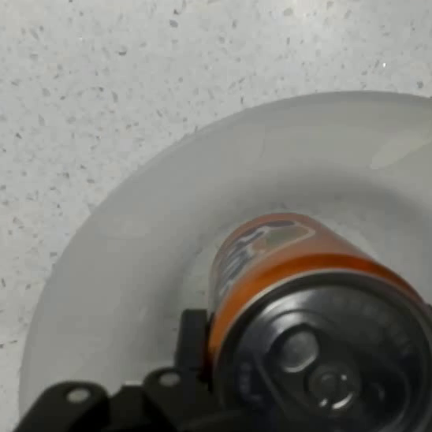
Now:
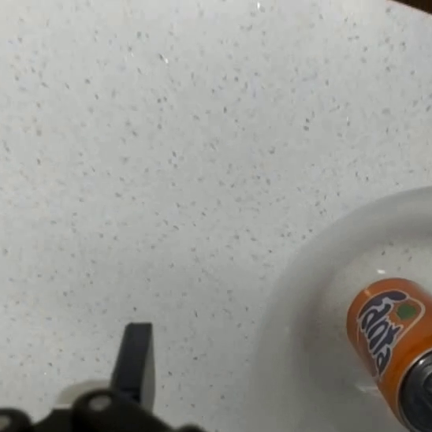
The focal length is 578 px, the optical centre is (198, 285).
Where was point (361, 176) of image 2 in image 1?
[248, 105]
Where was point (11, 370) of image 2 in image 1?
out of view
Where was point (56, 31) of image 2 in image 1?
out of view
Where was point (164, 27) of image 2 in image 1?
out of view
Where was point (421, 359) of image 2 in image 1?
moved
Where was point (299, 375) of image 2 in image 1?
hidden
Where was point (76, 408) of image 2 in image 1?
on the gripper
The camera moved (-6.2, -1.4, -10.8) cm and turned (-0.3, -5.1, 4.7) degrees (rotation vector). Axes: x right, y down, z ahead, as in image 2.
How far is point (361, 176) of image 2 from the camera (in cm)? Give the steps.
Match in image 1: (248, 105)
Lens distortion: small
Without the rotation = (248, 105) rotated by (0.3, 5.1, -4.7) degrees = (285, 94)
Shift in y = 94 - 176 = -82 px
Pixels from centre = 94 - 285 = -191 px
Depth = (focal length × move down - pixels from centre × move ahead) / shift = (578 × (-1.4) - (-191) × (-10.8)) / (-82) = (-809.2 - 2062.8) / (-82) = -2872 / (-82) = 35.0 cm
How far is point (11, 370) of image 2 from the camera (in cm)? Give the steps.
Match in image 1: out of view, so can't triangulate
Depth by eye ≈ 38.7 cm
